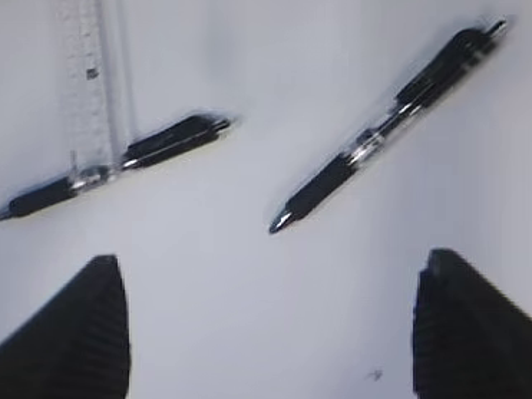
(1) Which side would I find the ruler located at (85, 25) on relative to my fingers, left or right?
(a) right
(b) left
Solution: (b) left
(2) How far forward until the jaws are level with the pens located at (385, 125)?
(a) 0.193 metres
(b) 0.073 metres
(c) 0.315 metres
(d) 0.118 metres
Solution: (a) 0.193 metres
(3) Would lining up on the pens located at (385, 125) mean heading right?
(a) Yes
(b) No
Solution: (a) Yes
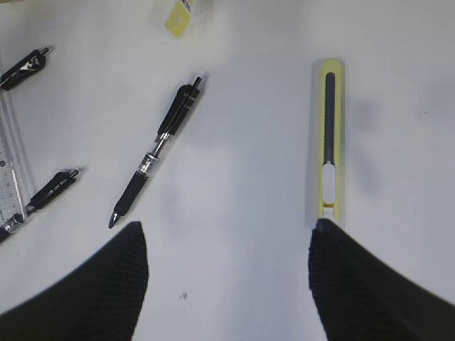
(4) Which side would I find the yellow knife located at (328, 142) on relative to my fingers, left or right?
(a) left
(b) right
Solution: (b) right
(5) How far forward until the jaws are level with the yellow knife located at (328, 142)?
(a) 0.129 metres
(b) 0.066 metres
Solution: (a) 0.129 metres
